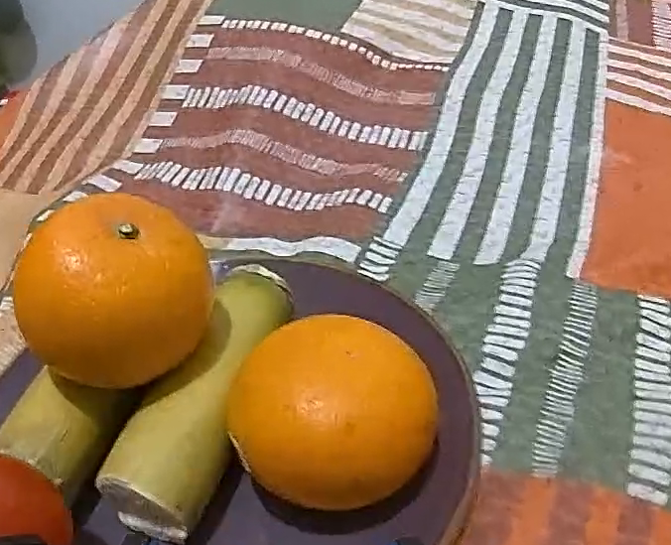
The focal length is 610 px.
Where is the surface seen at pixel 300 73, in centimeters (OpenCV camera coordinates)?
(-2.1, -13.7, 40.6)

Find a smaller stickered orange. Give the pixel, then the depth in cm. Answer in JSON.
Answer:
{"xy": [334, 410], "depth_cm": 16.6}

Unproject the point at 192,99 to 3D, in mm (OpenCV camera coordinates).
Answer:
(-97, -125, 417)

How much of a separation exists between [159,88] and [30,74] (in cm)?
131.3

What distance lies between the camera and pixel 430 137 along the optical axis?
0.378 m

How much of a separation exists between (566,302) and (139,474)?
186mm

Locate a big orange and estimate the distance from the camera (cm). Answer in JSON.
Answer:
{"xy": [113, 289], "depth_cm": 17.1}

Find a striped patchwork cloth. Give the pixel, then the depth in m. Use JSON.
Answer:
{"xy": [632, 364], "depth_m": 0.225}

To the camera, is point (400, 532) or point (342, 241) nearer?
point (400, 532)

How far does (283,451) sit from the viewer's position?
16.4 cm

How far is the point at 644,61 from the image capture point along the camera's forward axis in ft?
1.354

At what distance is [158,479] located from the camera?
0.167 metres

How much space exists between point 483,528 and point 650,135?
0.292 metres

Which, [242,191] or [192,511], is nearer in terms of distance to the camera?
[192,511]

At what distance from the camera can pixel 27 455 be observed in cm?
17.4

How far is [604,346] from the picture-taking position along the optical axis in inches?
9.21

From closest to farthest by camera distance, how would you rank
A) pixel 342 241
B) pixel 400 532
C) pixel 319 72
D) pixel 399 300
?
pixel 400 532 → pixel 399 300 → pixel 342 241 → pixel 319 72

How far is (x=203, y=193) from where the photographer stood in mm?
360

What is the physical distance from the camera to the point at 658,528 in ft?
0.545

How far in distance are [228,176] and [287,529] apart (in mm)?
232
